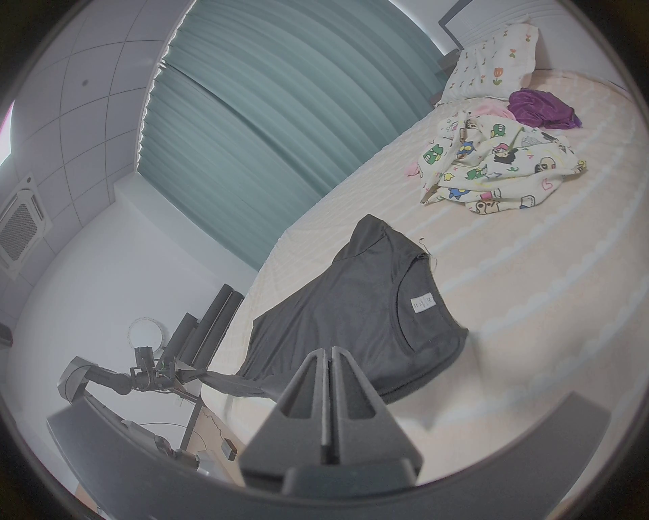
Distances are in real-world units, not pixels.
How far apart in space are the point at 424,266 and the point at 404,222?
0.493ft

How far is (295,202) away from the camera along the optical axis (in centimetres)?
180.0

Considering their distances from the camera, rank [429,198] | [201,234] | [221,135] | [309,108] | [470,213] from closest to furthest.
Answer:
[470,213]
[429,198]
[309,108]
[221,135]
[201,234]

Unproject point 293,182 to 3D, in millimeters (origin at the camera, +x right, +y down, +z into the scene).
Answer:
(-306, -760, 1650)

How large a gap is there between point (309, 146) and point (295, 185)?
1.345 feet

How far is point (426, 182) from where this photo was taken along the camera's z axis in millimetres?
313

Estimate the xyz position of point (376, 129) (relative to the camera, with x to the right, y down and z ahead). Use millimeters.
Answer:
(426, -1058, 1205)

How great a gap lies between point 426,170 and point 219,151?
6.537ft

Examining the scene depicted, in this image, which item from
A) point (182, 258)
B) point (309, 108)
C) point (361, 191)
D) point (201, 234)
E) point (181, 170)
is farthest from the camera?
point (201, 234)

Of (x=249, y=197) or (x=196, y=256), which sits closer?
(x=249, y=197)

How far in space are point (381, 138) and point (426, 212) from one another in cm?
130.9

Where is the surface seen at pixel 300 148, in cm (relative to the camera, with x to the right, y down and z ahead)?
(-21.3, -99.6, 141.3)

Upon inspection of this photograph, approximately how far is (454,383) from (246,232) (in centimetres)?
242.1

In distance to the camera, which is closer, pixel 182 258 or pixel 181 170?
pixel 181 170

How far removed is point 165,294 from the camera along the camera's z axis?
5.632ft

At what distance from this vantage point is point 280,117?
1237 millimetres

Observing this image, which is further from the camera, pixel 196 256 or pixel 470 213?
pixel 196 256

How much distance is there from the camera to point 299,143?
4.541ft

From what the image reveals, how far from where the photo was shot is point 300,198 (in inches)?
69.10

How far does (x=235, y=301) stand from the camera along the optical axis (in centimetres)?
225.9

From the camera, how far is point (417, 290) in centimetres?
24.1

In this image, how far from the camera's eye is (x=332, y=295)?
40.2 centimetres

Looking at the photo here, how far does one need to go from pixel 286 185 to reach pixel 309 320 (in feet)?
5.254
